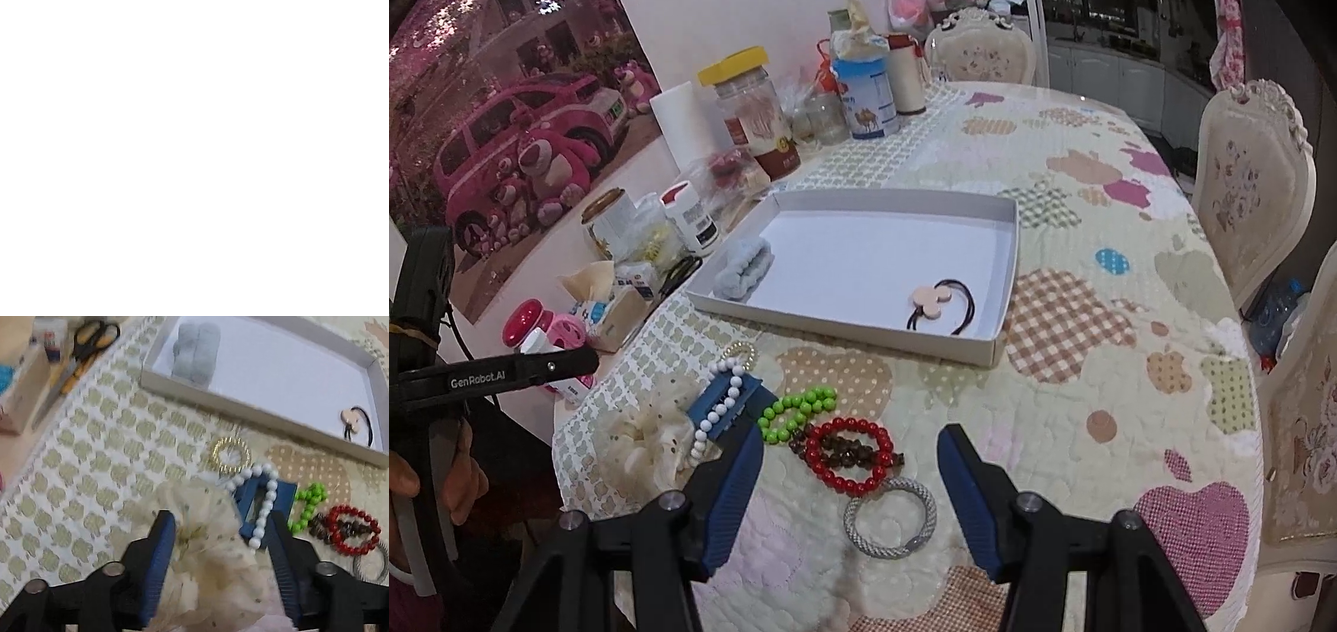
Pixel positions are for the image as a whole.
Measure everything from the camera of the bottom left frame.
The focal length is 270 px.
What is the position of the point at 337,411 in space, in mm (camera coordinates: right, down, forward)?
(190, -80, 320)

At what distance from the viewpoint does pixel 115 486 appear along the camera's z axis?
9.24 inches

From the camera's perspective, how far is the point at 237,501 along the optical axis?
0.23 metres

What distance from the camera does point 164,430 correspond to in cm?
26.3

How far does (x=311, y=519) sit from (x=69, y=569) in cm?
23.1

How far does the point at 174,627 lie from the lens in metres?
0.20

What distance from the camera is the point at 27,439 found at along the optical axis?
0.24 meters

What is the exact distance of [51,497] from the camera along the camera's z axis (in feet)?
0.71

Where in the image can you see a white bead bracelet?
[259, 505]

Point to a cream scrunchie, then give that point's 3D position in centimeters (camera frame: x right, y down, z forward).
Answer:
(204, 549), at (0.7, 5.6, 19.5)

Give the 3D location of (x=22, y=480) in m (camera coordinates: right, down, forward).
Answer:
(-0.162, 0.010, 0.217)

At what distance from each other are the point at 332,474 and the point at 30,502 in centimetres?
31.4

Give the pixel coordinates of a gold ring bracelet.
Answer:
[231,453]

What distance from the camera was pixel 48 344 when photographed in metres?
0.25

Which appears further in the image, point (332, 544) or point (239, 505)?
point (332, 544)

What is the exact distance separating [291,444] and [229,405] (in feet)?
0.28

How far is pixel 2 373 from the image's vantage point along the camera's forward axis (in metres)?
0.20

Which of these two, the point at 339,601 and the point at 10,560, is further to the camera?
the point at 10,560

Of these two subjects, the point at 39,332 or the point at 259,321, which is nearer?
the point at 39,332

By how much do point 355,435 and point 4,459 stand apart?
16.28 inches

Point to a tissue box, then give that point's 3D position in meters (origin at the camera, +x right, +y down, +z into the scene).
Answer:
(5, 381), at (-0.183, -0.081, 0.202)
